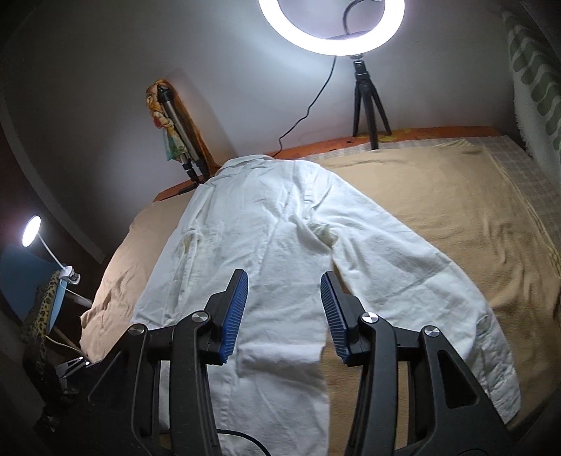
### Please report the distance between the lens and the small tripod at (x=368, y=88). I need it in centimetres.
35.0 cm

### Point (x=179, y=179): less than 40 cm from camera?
No

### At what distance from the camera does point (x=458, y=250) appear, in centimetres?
20.7 cm

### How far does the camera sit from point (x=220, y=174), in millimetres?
537 mm

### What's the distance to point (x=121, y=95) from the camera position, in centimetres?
45.3 cm

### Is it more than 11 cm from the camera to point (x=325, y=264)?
Yes

